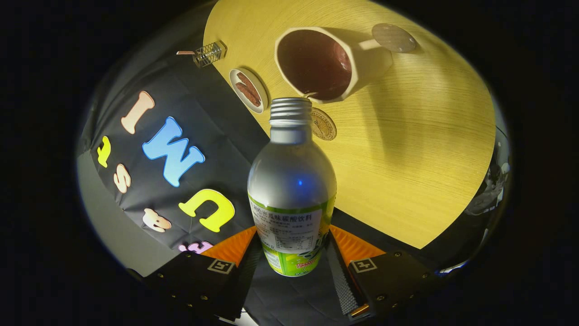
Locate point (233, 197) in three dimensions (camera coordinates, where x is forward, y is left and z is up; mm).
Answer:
(784, 349, -189)

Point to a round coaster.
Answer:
[393, 37]

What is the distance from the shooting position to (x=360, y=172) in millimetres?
371

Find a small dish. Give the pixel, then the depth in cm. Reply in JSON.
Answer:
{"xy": [248, 89], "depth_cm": 40.1}

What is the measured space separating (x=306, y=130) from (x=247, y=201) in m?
0.821

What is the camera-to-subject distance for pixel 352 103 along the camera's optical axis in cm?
22.9

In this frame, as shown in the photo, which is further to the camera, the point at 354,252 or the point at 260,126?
the point at 260,126

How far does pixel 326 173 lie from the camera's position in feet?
0.294

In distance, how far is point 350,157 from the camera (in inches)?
14.03

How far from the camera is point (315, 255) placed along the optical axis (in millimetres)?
116

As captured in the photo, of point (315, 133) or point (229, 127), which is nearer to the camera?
point (315, 133)

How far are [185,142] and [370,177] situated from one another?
834mm

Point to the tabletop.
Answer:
(429,149)

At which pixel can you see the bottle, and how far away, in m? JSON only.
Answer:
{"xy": [291, 190], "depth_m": 0.080}

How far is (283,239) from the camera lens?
94 mm

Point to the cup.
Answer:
(323, 63)

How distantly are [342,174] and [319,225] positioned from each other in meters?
0.376

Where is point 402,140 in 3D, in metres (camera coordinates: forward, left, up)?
(0.201, -0.187, 0.056)

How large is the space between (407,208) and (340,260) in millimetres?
364

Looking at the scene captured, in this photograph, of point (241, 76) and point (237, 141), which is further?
point (237, 141)

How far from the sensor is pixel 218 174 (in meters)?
0.726

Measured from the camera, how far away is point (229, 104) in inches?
25.47
